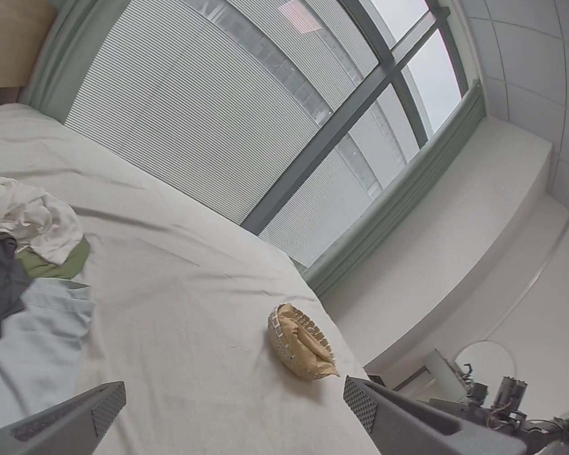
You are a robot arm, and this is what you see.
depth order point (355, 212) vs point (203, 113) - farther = point (355, 212)
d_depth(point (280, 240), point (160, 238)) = 1.16m
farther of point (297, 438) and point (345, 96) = point (345, 96)
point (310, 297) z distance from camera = 1.40m
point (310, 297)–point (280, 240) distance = 0.56m
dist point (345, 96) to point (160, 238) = 1.58m
